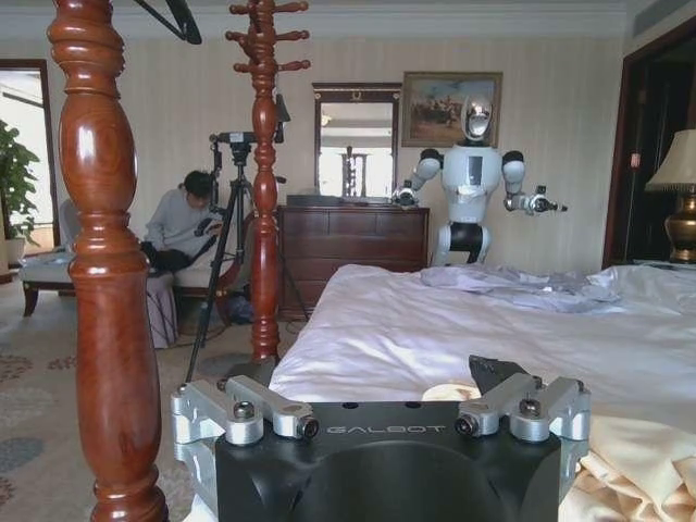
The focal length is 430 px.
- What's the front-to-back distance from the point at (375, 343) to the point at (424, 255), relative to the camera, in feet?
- The gap is 8.1 feet.
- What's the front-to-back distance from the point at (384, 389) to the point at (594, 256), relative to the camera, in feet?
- The gap is 9.9 feet.
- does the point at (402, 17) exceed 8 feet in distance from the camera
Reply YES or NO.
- YES
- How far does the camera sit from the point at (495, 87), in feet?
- The camera is 11.5 feet from the point at (495, 87).
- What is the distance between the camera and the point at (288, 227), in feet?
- 10.8 feet or so.
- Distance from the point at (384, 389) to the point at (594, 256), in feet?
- They're about 12.0 feet apart.
